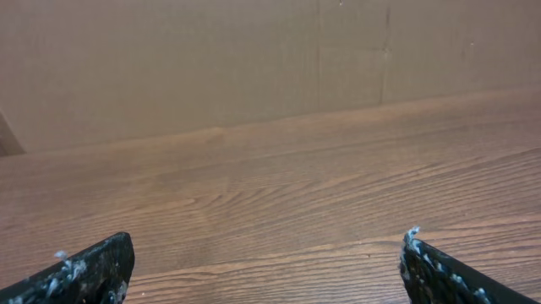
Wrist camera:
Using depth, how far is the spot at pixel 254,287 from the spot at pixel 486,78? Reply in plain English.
Around 70.4 centimetres, point to point.
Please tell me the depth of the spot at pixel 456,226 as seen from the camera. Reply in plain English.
Looks like 30.3 centimetres.
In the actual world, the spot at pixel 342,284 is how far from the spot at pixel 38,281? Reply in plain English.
Approximately 25.1 centimetres.
